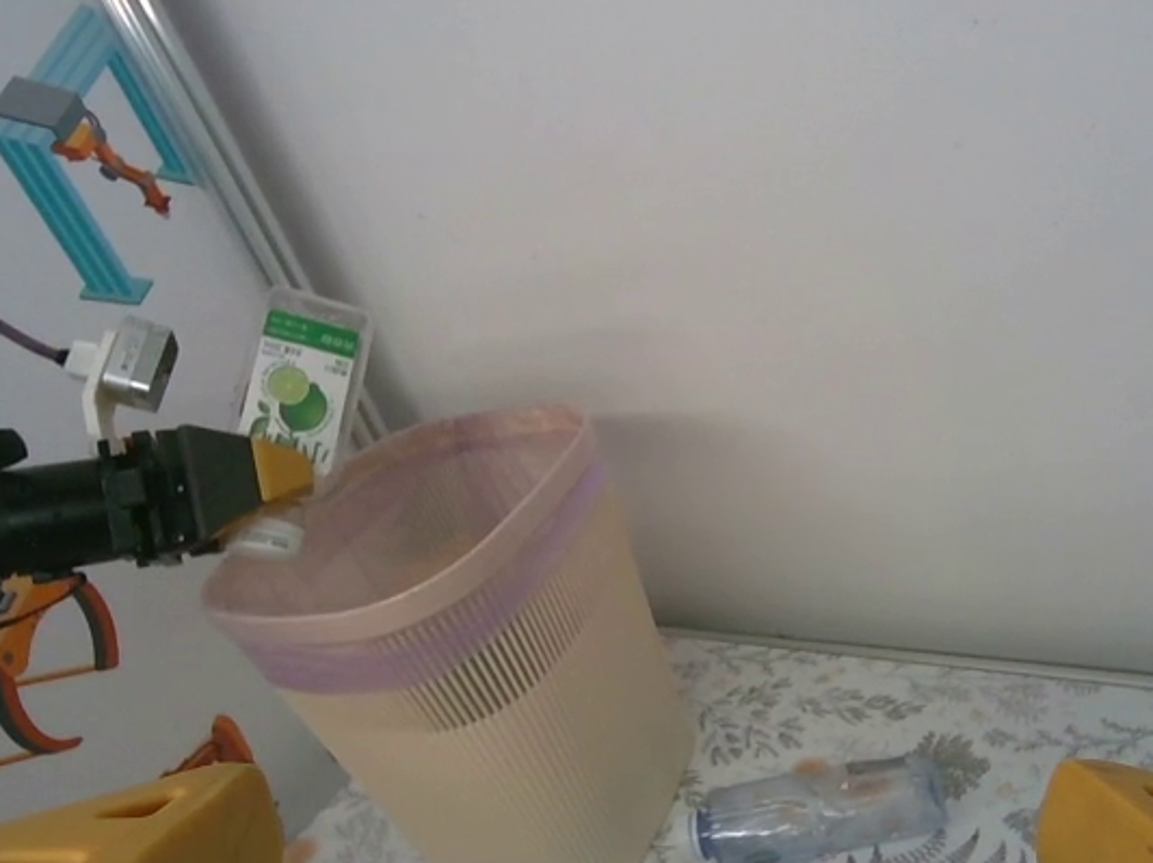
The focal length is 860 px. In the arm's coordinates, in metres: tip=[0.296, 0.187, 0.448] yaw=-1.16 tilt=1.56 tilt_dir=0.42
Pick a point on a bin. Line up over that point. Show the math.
Bin: at (489, 695)
Where the gripper would land: below the image
Error right in the image ≈ -0.178 m
Error up in the image ≈ 0.331 m
Image right, in the arm's axes = (cos(yaw), sin(yaw)) = (cos(-1.16), sin(-1.16)) = (0.399, -0.917)
Image up, in the arm's axes = (-sin(yaw), cos(yaw)) = (0.917, 0.399)
Move = error right × image right + error up × image up = -0.178 × (0.399, -0.917) + 0.331 × (0.917, 0.399) = (0.233, 0.295) m
Target = tip + move = (0.296, 0.187) + (0.233, 0.295) = (0.529, 0.482) m
Distance to move = √(0.233² + 0.295²) = 0.376 m
Lined up before moving (within 0.02 m)? 0.376 ≥ 0.02, so no
